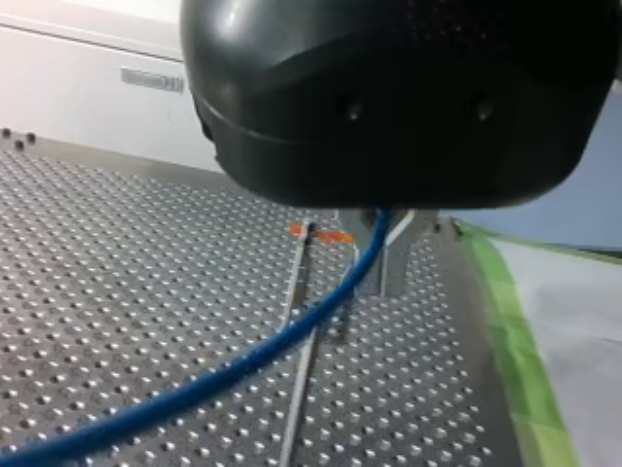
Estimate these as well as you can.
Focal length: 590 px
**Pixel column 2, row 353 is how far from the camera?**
~39.3 cm

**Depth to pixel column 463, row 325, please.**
~52.4 cm

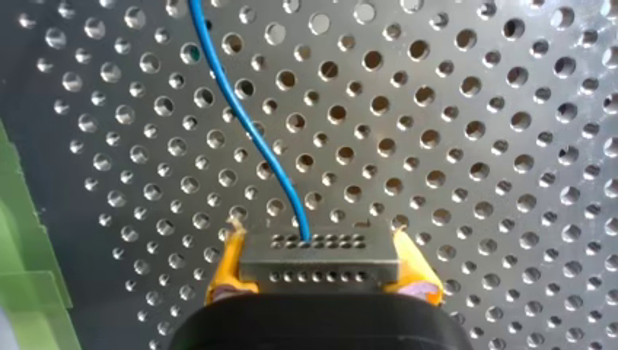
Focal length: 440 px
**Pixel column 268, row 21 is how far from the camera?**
~19.4 cm

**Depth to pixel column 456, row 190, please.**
~21.7 cm

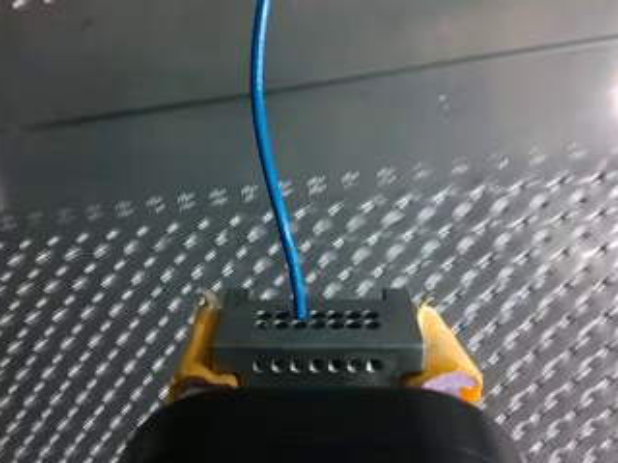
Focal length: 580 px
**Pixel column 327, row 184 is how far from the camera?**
~33.2 cm

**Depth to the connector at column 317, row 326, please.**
~12.4 cm

